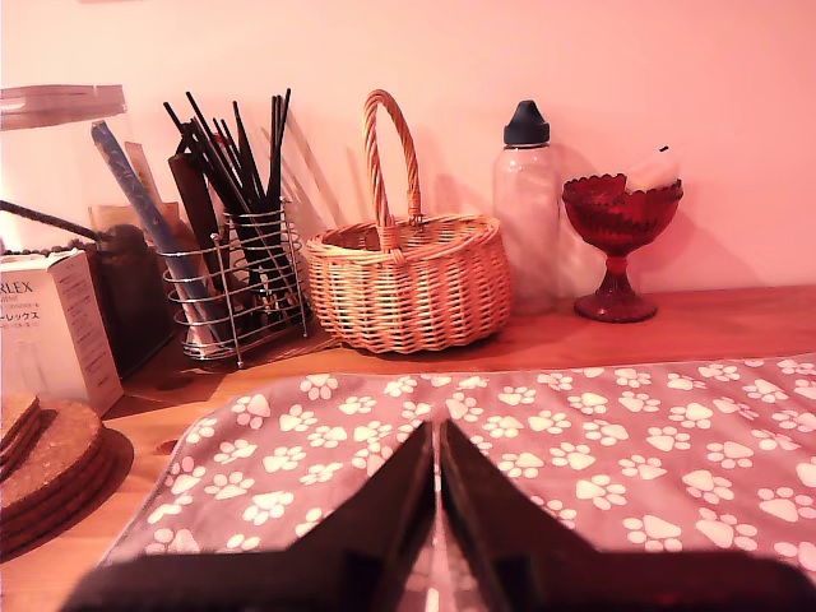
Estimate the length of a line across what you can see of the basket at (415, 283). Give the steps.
True span ~ 23.6 cm
Edge pixels: (392, 98), (416, 349)
Apparent span = sqrt((416 - 392)**2 + (349 - 98)**2) = 252 px
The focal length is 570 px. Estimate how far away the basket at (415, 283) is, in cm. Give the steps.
Distance = focal length * true span / apparent span = 570 * 23.6 / 252 = 53.4 cm
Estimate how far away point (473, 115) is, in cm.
62.7
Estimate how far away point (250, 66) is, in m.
0.621
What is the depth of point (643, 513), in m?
0.331
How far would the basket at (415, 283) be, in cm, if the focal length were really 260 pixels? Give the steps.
Distance = focal length * true span / apparent span = 260 * 23.6 / 252 = 24.3 cm
